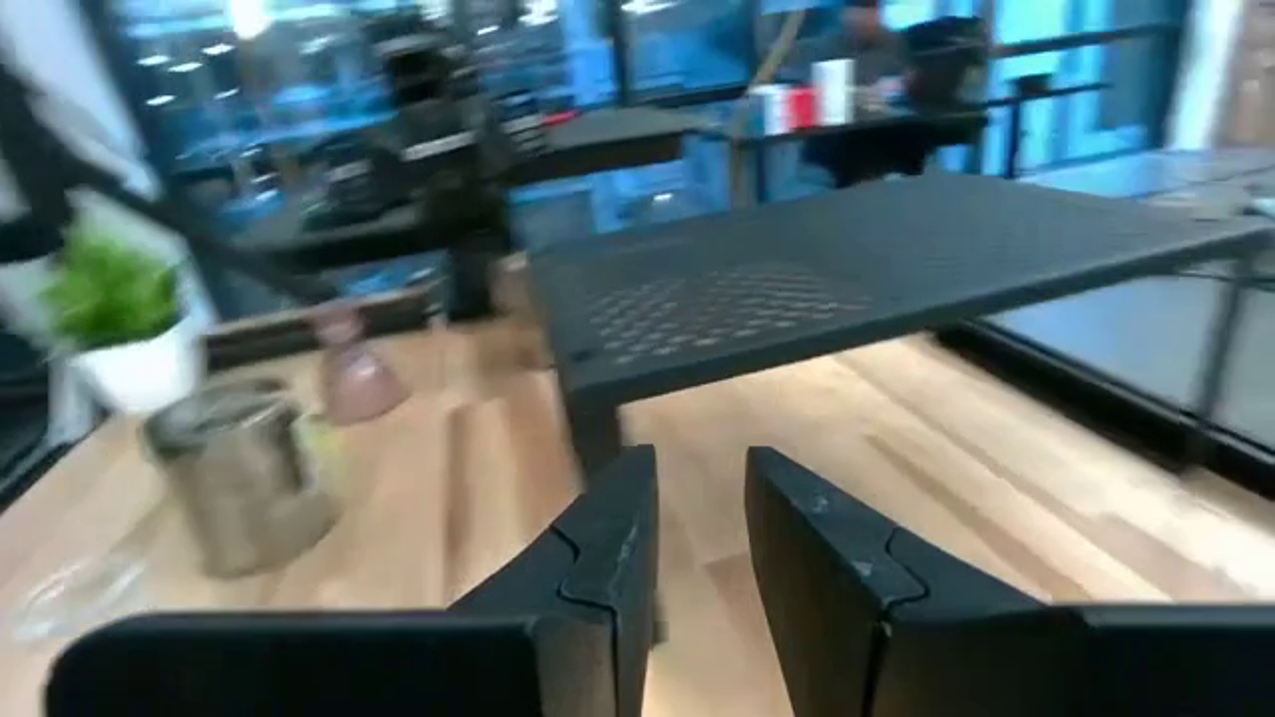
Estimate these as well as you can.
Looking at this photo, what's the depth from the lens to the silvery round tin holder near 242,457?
Looks like 13.7 in.
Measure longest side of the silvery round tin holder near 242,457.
Around 4.4 in, longest side.
